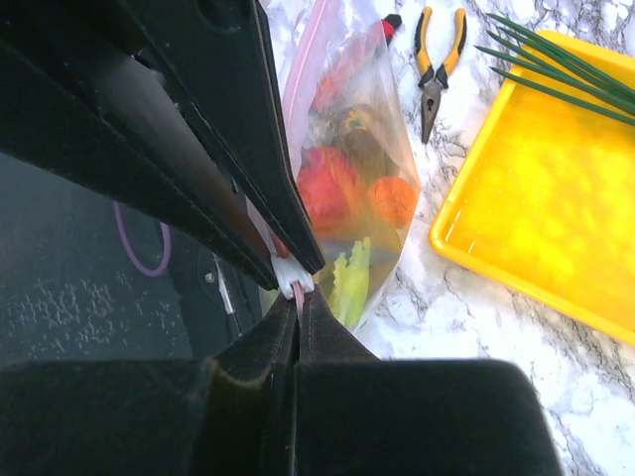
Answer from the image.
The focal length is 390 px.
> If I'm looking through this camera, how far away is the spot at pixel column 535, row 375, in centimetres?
about 39.9 cm
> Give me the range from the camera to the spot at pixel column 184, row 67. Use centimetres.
about 6.2 cm
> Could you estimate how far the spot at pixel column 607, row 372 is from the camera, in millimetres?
about 388 mm
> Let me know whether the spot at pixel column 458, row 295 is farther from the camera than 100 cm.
no
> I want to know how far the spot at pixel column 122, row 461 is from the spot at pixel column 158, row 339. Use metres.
about 0.488 m
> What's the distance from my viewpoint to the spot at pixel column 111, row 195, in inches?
about 2.9 in
